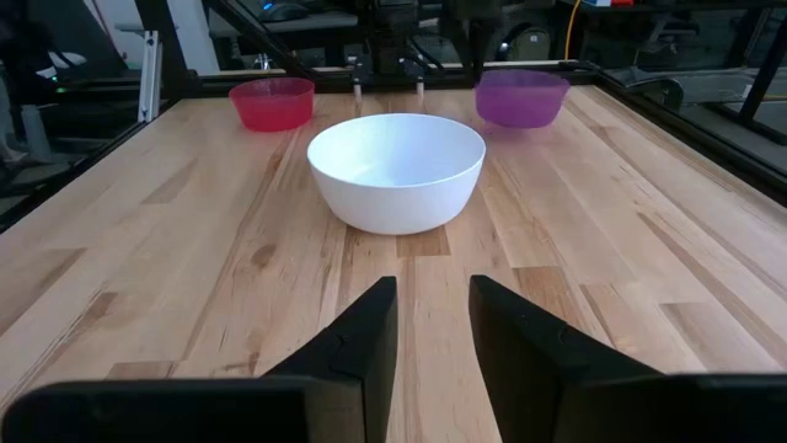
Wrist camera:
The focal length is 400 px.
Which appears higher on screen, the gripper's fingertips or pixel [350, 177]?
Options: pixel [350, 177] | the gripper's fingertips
pixel [350, 177]

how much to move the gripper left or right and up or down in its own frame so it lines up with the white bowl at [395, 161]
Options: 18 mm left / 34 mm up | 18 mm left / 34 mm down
18 mm left / 34 mm down

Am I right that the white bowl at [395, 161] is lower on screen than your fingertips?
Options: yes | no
no

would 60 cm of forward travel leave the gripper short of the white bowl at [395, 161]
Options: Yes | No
No

